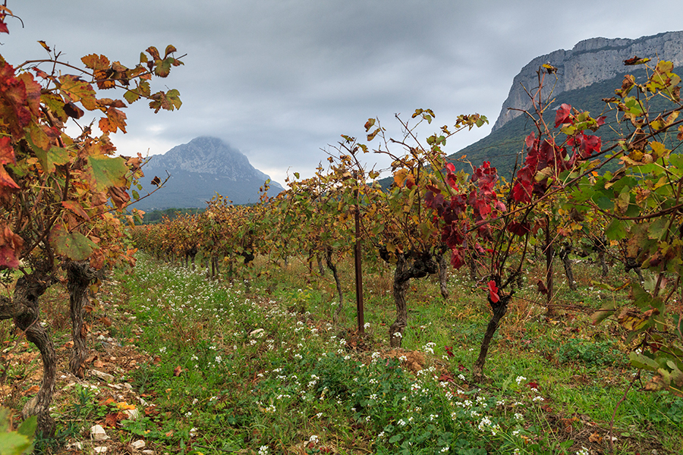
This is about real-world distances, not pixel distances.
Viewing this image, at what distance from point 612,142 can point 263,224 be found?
8.76 metres

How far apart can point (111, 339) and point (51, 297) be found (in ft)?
7.74

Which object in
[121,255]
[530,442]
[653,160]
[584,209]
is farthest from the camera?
[121,255]

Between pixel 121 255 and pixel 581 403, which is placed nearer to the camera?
pixel 581 403

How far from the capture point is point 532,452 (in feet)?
9.03

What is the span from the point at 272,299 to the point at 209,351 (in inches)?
146

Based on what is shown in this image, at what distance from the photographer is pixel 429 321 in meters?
7.23

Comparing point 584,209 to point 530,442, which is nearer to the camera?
point 584,209

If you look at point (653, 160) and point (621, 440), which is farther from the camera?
point (621, 440)

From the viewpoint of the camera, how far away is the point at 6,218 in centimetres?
204

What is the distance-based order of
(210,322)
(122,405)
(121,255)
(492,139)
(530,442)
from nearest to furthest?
(530,442) → (122,405) → (121,255) → (210,322) → (492,139)

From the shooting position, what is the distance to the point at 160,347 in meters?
5.46

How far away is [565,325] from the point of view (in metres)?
6.57

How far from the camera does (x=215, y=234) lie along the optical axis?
1204 cm

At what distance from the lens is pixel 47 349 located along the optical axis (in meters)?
2.80

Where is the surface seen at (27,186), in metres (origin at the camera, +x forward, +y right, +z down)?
(1.76, -1.68, -0.22)

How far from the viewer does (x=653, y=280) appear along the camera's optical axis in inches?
58.8

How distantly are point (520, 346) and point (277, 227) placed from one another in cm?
596

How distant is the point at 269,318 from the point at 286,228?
2.33 m

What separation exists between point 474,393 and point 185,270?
14184 mm

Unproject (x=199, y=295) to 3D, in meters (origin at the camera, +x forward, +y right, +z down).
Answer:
(8.56, -3.69, 1.77)

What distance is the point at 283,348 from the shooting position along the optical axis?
519 centimetres

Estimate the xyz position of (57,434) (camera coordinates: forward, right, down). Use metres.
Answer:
(2.76, -2.39, 1.75)
